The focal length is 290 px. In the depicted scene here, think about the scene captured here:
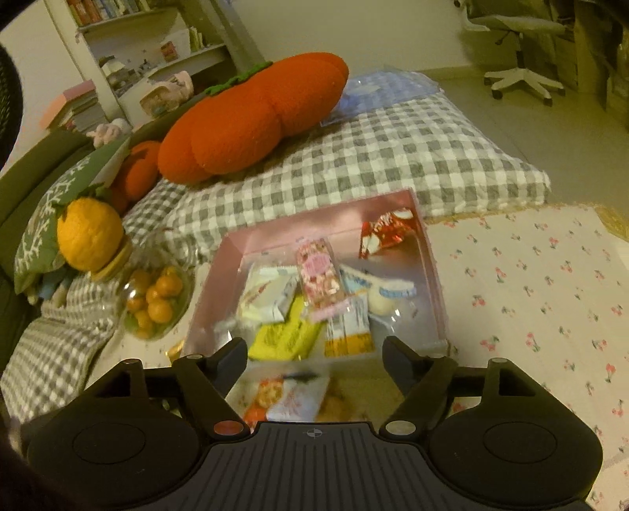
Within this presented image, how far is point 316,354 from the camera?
27.0cm

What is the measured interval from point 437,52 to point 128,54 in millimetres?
2062

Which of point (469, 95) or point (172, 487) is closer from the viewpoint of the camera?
point (172, 487)

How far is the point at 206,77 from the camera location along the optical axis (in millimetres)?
1455

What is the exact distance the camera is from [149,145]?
2.266 ft

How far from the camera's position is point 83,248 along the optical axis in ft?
0.902

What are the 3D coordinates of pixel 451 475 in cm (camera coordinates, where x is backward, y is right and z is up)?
(-3.9, 2.5, -3.7)

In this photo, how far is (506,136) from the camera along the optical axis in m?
0.998

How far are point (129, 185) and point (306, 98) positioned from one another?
0.523 meters

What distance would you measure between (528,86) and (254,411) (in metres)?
2.085

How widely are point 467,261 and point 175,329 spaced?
38.2 cm

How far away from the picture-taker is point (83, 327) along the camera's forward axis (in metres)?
0.426

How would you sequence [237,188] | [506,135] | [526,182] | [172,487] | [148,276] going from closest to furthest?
[172,487], [526,182], [148,276], [237,188], [506,135]

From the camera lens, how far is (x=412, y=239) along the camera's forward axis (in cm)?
32.4

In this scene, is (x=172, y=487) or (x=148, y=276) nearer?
(x=172, y=487)

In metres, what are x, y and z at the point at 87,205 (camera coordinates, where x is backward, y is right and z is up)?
(-0.283, -0.289, 0.084)

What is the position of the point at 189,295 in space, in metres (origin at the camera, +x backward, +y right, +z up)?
(-0.404, -0.186, -0.036)

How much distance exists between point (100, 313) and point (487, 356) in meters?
0.569

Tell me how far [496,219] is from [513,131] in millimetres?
1136

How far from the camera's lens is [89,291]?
0.437 meters

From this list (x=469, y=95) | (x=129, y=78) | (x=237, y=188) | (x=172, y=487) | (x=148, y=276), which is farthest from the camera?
(x=469, y=95)

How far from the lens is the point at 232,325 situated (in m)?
0.303

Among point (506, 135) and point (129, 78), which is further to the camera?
point (129, 78)
